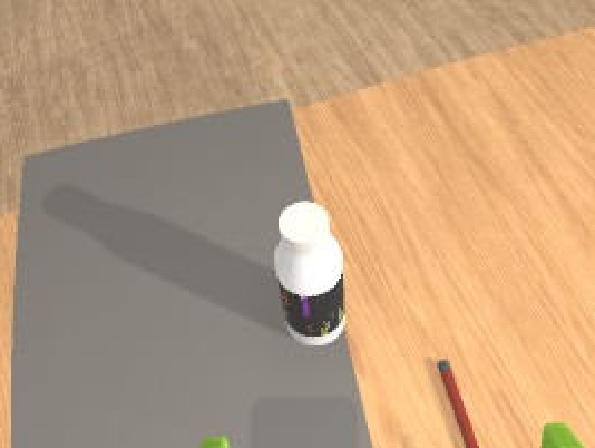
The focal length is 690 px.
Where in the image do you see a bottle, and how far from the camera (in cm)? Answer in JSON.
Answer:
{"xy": [310, 275], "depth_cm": 42.3}

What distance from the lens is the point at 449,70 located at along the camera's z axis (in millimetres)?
659

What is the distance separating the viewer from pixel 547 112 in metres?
0.618

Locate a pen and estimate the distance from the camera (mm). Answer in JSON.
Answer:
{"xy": [460, 413], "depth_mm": 450}

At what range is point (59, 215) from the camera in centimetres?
59.2

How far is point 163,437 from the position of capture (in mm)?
465

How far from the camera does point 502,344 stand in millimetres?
486

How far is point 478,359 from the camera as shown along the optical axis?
1.578 feet
